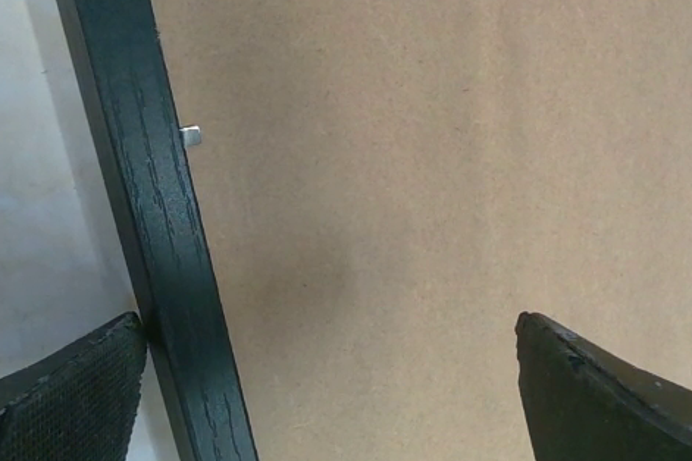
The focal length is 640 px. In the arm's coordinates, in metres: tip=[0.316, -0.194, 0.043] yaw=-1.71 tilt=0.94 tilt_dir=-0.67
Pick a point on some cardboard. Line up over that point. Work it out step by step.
Cardboard: pixel (478, 75)
Going straight down, the gripper lands at: (279, 313)
Error right in the image ≈ 0.070 m
Error up in the image ≈ 0.068 m
Image right, in the arm's axes = (cos(yaw), sin(yaw)) = (cos(-1.71), sin(-1.71)) = (-0.139, -0.990)
Image up, in the arm's axes = (-sin(yaw), cos(yaw)) = (0.990, -0.139)
Move = error right × image right + error up × image up = 0.070 × (-0.139, -0.990) + 0.068 × (0.990, -0.139) = (0.058, -0.079) m
New position = tip + move = (0.316, -0.194) + (0.058, -0.079) = (0.374, -0.273) m
Distance to move = √(0.058² + (-0.079)²) = 0.098 m
Already lined up (within 0.02 m)? 0.098 ≥ 0.02, so no
